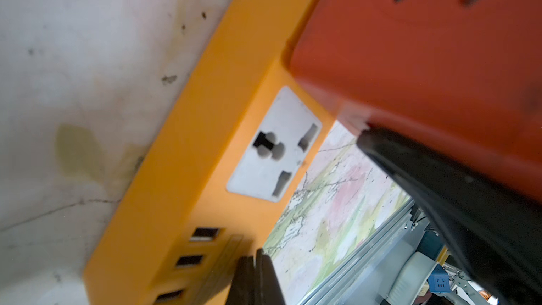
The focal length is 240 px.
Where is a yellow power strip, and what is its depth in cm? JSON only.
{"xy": [198, 149], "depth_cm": 7.0}
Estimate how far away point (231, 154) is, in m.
0.067
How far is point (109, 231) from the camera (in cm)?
8.3
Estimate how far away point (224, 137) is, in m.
0.066
